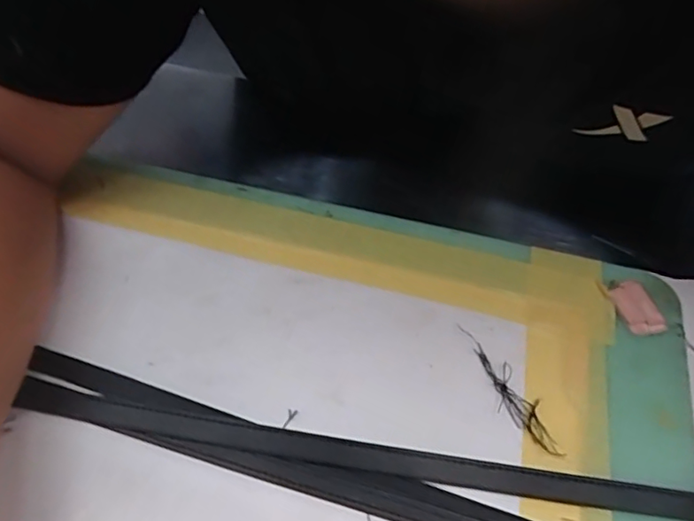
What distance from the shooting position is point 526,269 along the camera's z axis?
0.315 m

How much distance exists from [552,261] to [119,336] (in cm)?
24.8

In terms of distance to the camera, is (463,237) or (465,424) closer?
(465,424)

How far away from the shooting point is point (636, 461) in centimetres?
25.5

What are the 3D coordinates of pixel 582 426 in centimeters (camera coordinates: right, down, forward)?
(11.4, 8.1, 26.3)

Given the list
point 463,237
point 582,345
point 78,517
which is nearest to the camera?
point 78,517

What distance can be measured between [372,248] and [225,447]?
14.0 cm

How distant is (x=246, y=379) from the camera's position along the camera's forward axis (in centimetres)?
27.6

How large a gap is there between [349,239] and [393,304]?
5.1 cm

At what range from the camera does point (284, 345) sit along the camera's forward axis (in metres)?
0.287

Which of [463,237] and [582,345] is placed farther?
[463,237]

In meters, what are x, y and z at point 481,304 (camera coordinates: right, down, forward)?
(0.075, 0.025, 0.302)

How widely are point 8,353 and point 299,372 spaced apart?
0.136m

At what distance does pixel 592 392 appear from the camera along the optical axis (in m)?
0.274

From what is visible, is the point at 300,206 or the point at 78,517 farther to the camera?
the point at 300,206

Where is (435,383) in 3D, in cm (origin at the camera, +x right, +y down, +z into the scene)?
(4.5, 6.2, 27.5)

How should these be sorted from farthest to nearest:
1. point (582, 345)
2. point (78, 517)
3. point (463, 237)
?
1. point (463, 237)
2. point (582, 345)
3. point (78, 517)

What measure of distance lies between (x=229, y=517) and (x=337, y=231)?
166 millimetres

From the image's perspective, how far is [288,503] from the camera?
238mm

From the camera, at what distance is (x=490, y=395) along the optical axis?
0.892 ft

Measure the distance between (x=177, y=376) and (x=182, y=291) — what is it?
5.1 centimetres

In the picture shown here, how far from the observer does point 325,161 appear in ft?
1.410

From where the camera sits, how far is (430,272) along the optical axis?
0.315 meters
